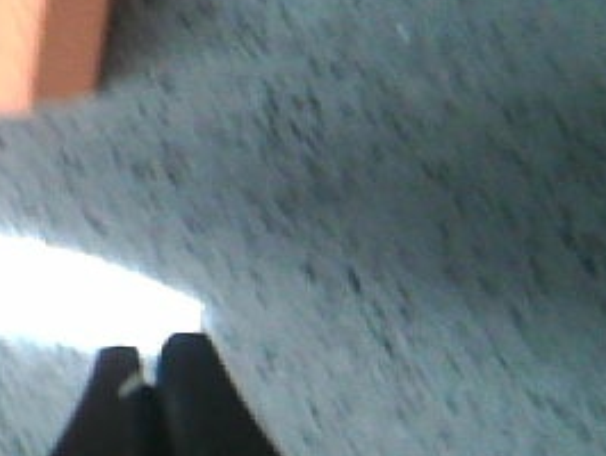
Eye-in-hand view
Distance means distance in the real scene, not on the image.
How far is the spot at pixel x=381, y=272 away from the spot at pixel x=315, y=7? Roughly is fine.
2 inches
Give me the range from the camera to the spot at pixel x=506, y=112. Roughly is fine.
9 inches
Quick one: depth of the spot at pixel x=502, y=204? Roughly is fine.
9 inches
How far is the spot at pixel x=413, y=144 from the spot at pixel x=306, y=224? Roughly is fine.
1 inch
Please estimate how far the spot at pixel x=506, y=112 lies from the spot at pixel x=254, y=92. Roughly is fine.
2 inches
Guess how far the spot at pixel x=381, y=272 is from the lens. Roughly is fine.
9 inches
